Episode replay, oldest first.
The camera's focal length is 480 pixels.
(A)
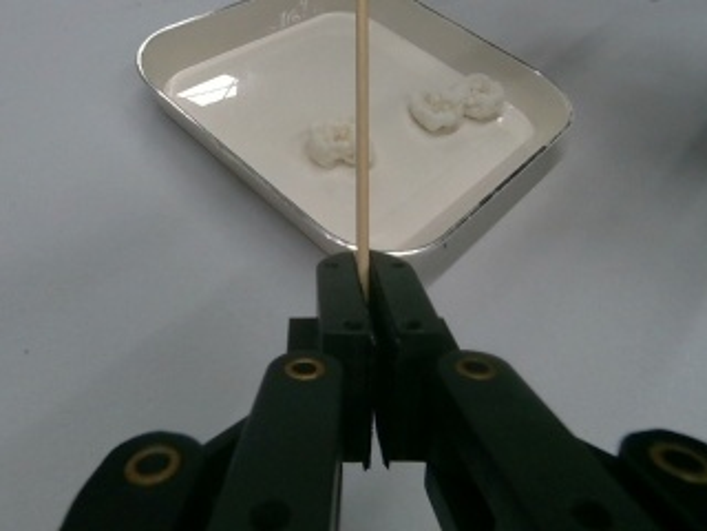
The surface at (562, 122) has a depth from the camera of 21.8cm.
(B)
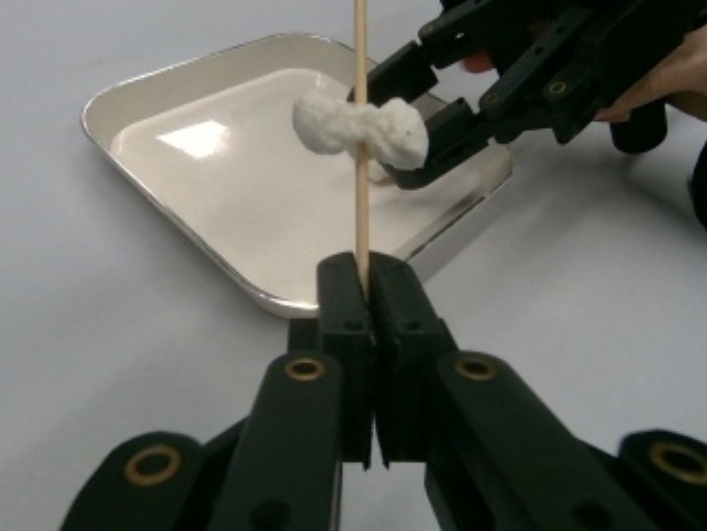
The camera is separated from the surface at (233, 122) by 23.1cm.
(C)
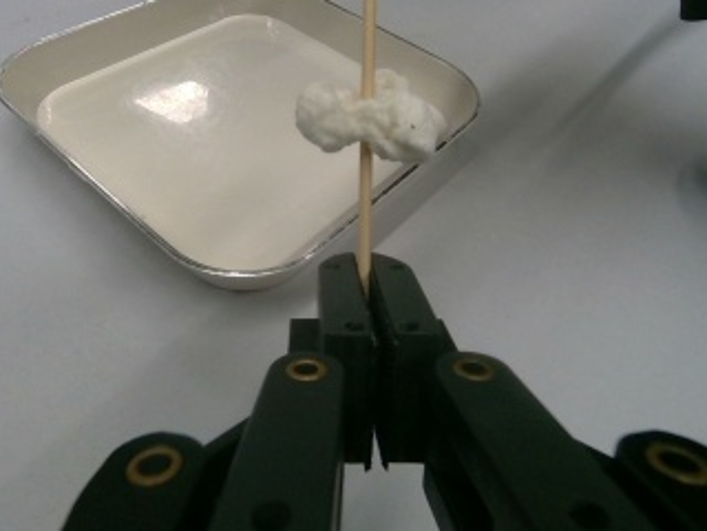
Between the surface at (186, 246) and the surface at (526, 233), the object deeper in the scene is the surface at (526, 233).
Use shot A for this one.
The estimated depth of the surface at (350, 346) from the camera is 7.6cm.
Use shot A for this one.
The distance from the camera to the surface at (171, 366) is 13.7cm.
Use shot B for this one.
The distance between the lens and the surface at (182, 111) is 22.8cm.
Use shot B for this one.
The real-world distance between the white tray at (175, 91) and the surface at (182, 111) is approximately 1.0cm.
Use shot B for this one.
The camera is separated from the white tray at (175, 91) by 22.6cm.
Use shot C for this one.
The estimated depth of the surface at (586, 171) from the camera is 21.5cm.
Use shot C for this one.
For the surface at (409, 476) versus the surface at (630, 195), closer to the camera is the surface at (409, 476).
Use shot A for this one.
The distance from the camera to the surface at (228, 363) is 14.1cm.
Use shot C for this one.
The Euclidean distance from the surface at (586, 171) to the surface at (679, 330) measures 7.7cm.
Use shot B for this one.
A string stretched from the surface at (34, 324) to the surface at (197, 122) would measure 12.3cm.
